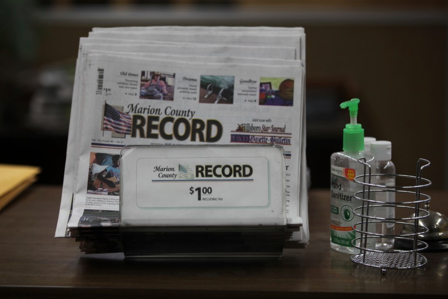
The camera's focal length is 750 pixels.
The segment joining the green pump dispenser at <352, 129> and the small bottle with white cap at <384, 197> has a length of 103 millimeters.
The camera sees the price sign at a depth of 858 millimeters.
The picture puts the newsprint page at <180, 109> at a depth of 961 millimeters.
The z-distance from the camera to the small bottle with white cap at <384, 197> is 954 millimeters.
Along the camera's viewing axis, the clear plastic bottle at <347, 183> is 923 millimeters out.
